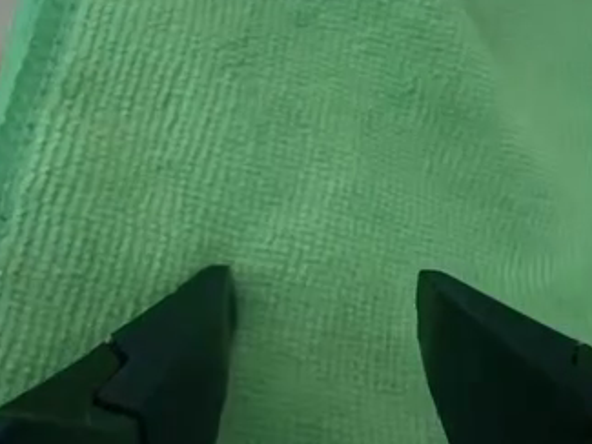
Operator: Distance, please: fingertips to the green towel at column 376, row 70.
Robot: About 4.5 centimetres.
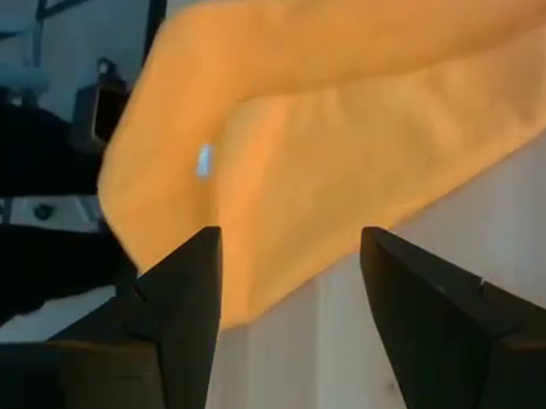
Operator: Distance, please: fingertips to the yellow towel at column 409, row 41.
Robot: About 17.8 centimetres.
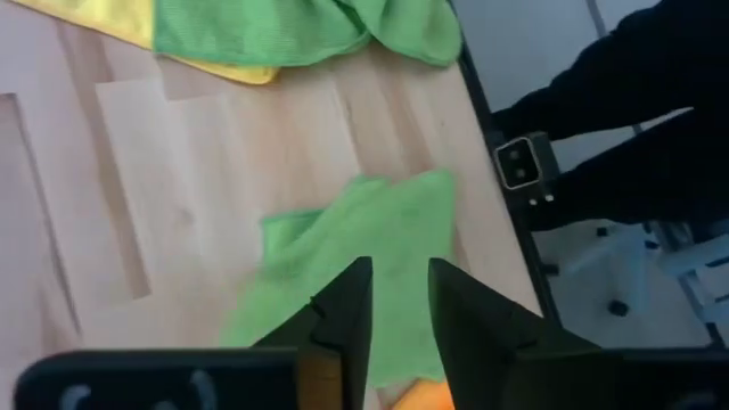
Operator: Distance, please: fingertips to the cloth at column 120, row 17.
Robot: About 29.4 centimetres.
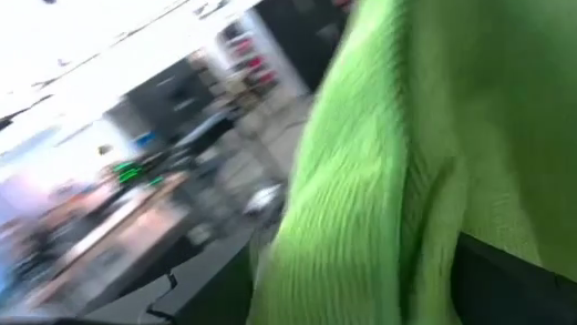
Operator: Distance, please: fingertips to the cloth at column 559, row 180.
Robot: About 7.9 centimetres.
